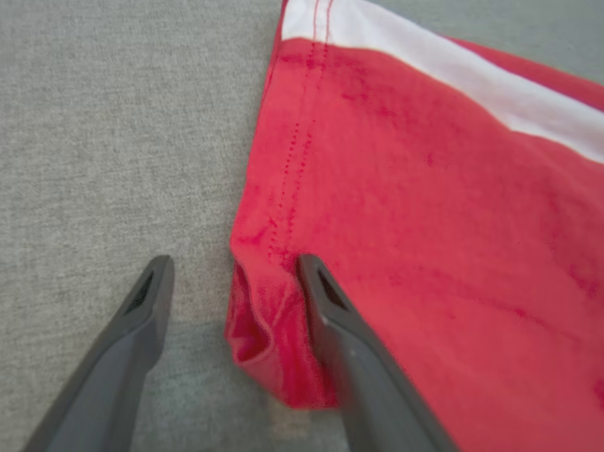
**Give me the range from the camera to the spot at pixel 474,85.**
I'd say 5.8 in.

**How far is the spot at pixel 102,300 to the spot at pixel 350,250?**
Looks like 2.8 in.

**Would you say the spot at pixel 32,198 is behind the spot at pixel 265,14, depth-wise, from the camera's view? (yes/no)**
No

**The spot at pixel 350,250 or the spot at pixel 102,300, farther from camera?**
The spot at pixel 350,250 is the farther one.

